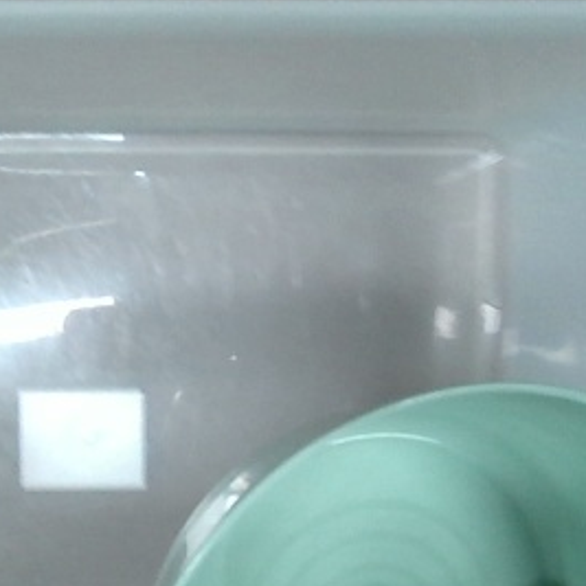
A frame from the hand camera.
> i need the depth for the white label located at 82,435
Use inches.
12.3 in.
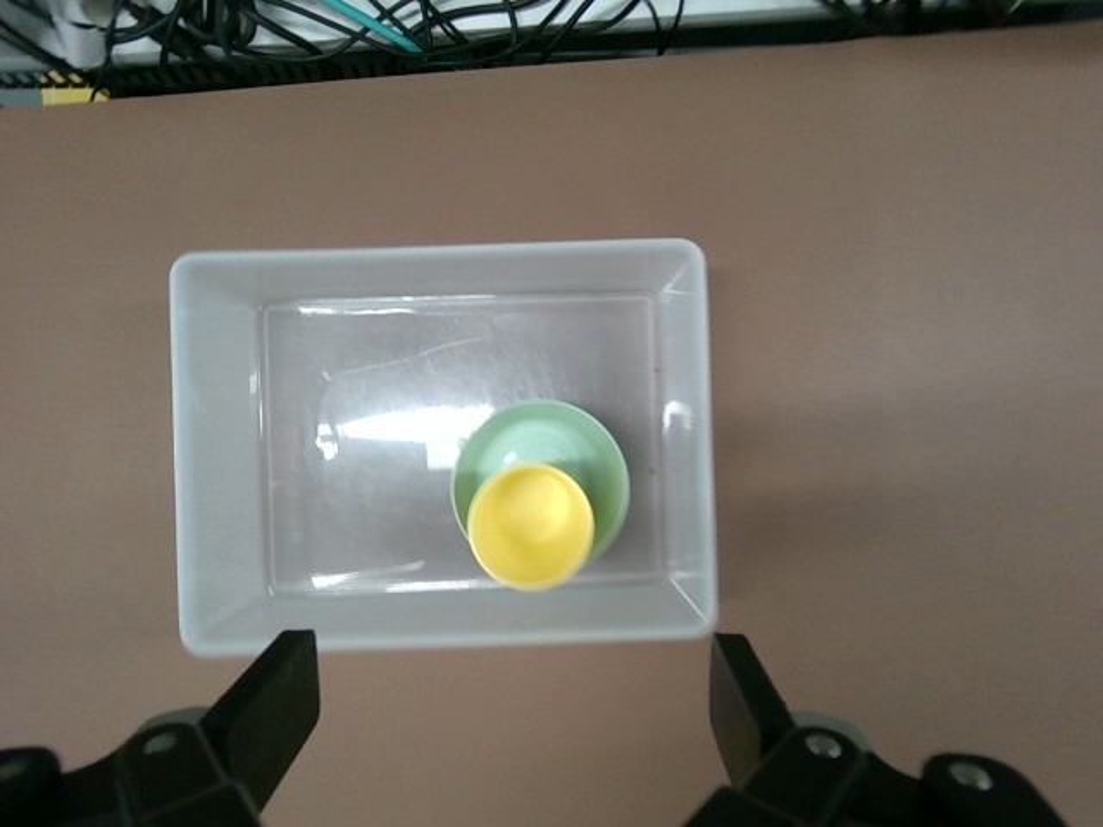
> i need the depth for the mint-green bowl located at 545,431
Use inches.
19.5 in.
